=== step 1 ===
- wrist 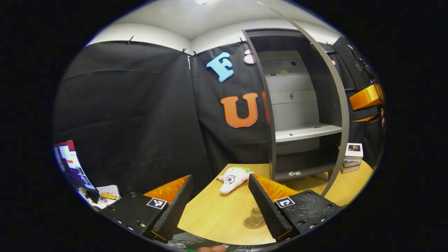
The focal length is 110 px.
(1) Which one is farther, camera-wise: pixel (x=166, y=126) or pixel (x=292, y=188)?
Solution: pixel (x=166, y=126)
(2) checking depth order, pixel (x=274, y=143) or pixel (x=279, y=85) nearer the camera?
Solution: pixel (x=274, y=143)
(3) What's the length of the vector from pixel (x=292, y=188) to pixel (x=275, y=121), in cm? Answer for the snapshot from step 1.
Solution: 44.0 cm
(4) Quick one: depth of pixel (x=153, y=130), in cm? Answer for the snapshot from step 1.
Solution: 64.0 cm
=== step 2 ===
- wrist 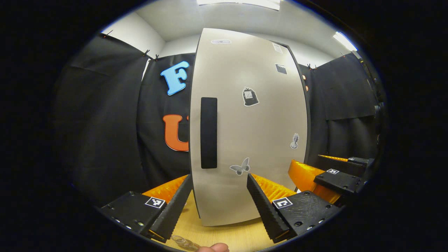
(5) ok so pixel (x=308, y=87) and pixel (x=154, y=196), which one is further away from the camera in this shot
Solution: pixel (x=308, y=87)
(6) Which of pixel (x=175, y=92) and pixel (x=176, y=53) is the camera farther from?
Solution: pixel (x=176, y=53)
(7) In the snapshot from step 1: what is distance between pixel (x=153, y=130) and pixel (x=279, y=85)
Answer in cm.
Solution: 86.0 cm
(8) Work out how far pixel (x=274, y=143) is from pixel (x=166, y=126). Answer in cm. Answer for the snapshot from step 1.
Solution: 68.0 cm
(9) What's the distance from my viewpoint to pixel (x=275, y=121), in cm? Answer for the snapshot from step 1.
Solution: 60.8 cm
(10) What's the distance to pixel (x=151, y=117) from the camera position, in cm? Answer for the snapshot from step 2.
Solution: 71.3 cm
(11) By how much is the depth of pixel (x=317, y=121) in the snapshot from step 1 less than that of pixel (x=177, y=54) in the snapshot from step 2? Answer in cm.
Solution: 37.2 cm
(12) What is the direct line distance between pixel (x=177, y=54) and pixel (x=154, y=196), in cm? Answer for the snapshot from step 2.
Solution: 131.0 cm
